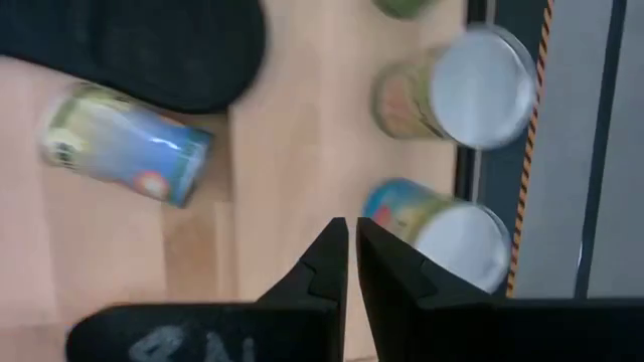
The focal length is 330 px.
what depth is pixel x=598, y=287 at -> 1404 millimeters.
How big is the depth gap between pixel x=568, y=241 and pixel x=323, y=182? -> 1064 millimeters.
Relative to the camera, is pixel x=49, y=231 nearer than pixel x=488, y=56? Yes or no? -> No.
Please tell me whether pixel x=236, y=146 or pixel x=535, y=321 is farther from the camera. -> Pixel x=236, y=146.
